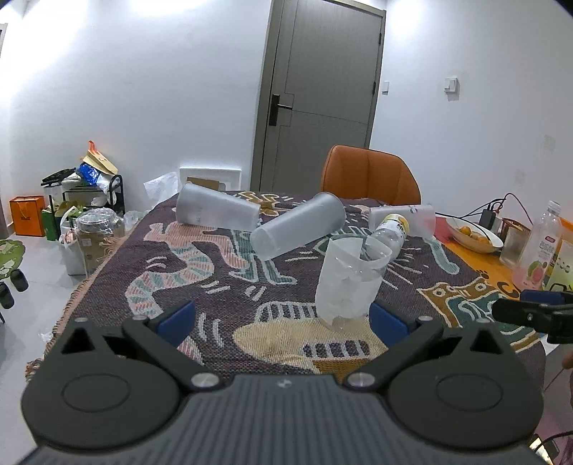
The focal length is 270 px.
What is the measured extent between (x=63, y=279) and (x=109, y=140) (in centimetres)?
104.7

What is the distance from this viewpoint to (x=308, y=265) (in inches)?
16.83

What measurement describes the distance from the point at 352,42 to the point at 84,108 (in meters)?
2.075

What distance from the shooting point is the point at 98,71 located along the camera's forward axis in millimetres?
1296

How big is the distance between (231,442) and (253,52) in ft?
6.505

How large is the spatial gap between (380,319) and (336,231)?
44.8 cm

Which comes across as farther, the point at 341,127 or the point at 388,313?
the point at 341,127

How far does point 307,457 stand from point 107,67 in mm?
2207

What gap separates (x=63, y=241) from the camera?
118.4cm

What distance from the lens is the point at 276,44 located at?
1.504 m

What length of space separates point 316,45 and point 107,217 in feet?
5.801

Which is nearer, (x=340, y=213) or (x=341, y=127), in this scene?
(x=340, y=213)

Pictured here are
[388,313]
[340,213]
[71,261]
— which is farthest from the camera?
[71,261]

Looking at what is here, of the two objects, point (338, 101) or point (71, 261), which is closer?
point (71, 261)

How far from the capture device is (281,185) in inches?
77.98

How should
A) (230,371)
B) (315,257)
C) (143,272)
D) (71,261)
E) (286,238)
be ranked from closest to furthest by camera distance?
1. (230,371)
2. (143,272)
3. (286,238)
4. (315,257)
5. (71,261)

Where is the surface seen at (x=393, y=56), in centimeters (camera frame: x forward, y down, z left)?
(146.9, -131.4, -79.5)

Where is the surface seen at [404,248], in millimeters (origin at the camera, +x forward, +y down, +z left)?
(522, 20, -255)

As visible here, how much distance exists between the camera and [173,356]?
0.221ft

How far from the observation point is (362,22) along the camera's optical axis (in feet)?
4.868

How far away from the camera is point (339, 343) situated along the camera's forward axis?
279mm

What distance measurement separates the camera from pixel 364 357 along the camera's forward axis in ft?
0.864

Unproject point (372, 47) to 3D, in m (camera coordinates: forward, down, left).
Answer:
(1.589, -1.486, -0.691)
